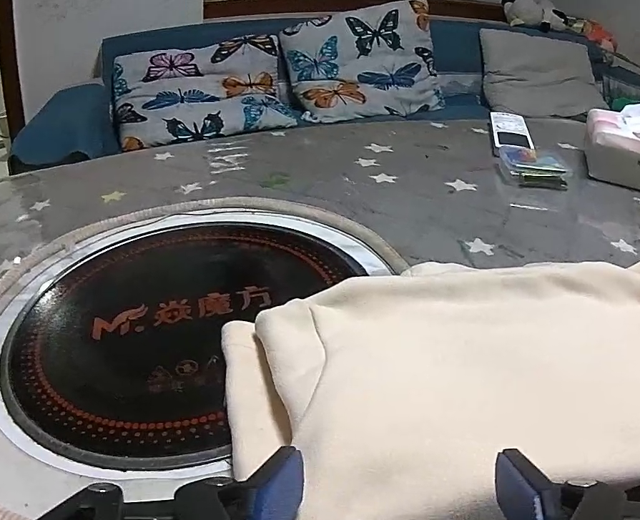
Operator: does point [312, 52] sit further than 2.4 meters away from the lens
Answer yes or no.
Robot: No
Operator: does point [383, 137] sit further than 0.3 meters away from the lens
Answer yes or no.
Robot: Yes
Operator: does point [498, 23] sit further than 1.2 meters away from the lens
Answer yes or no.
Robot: Yes
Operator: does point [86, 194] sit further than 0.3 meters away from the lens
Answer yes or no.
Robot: Yes
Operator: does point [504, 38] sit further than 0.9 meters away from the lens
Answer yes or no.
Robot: Yes
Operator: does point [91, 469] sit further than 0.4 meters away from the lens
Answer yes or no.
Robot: No
